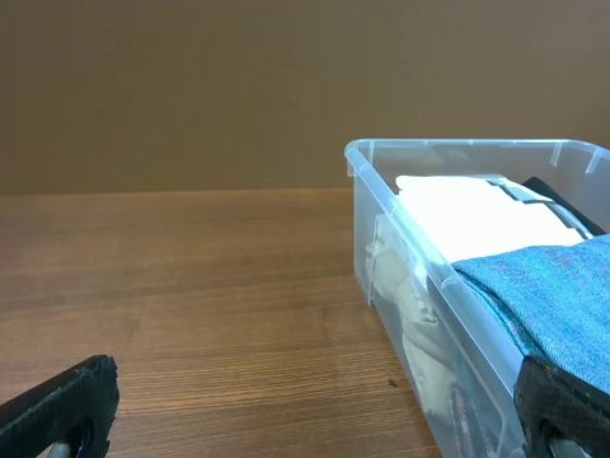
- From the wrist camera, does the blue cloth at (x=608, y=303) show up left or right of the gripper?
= right
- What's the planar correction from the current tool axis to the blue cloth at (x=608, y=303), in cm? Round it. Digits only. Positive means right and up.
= 16, -6
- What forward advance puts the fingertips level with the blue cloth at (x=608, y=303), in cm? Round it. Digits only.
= 11
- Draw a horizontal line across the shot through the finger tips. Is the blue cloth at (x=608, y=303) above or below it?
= above
